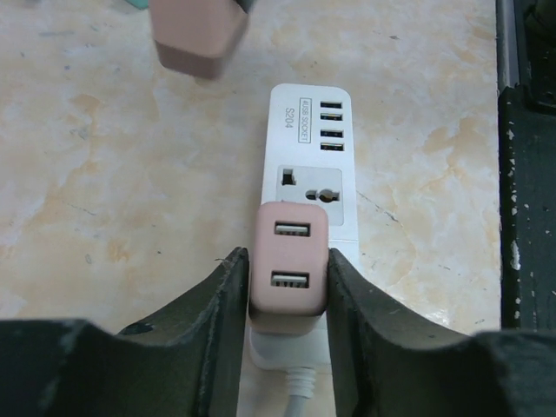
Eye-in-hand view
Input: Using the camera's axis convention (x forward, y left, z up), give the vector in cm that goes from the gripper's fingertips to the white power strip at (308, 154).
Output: [5.1, -1.2, 4.8]
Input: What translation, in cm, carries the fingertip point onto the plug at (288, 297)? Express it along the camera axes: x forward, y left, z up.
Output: [-3.1, -0.1, -0.9]
